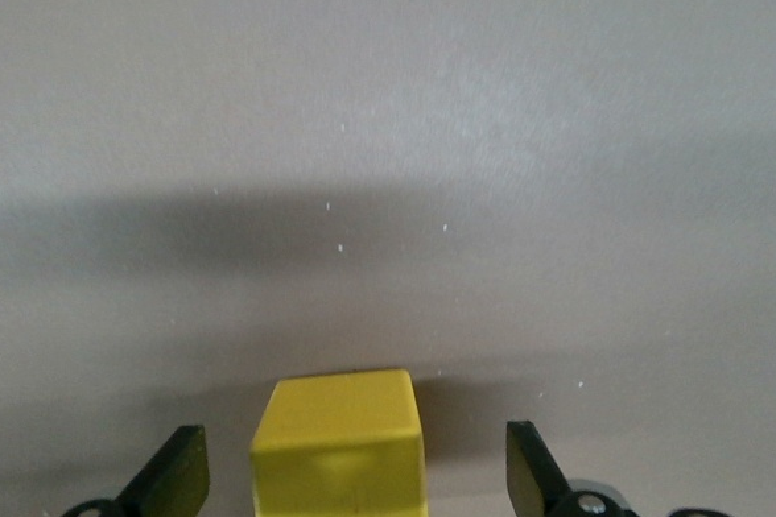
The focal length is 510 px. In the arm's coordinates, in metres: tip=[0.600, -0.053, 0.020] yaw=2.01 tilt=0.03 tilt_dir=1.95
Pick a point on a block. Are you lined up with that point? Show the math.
Block: pixel (342, 464)
Going straight down, the gripper lands at: (357, 435)
Offset right in the image ~ -0.004 m
Offset up in the image ~ 0.002 m
Image right, in the arm's axes = (cos(yaw), sin(yaw)) = (cos(2.01), sin(2.01)) = (-0.425, 0.905)
Image up, in the arm's axes = (-sin(yaw), cos(yaw)) = (-0.905, -0.425)
Move = offset right * image right + offset up * image up = -0.004 * (-0.425, 0.905) + 0.002 * (-0.905, -0.425) = (0.000, -0.004) m
New position = tip + move = (0.600, -0.053) + (0.000, -0.004) = (0.600, -0.057) m
Length of the move = sqrt(0.000**2 + (-0.004)**2) = 0.004 m
Lined up (within 0.02 m)? 0.004 < 0.02, so yes
